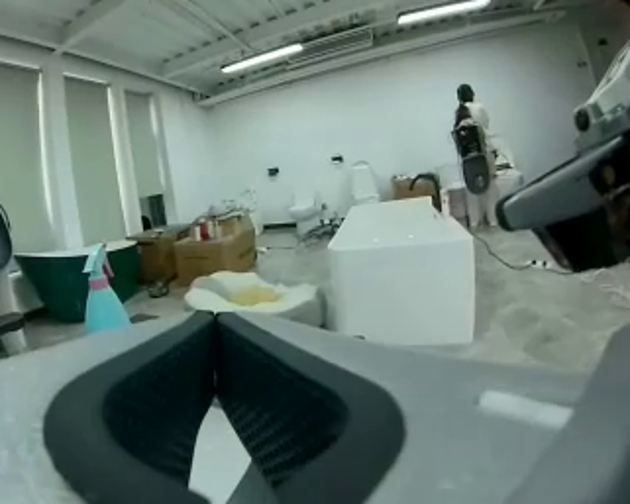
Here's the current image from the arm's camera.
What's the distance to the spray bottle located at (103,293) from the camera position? 1.3 ft
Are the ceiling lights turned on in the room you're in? Yes, the ceiling lights are on.
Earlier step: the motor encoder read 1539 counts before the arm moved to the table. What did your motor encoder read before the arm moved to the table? 1539 counts
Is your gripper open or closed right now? My gripper's fingers are touching at the tips, so it looks closed.
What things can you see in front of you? I can see a spray bottle, cardboard boxes, a dark green tub, a large white block, toilets, a person and part of another robot-like device.
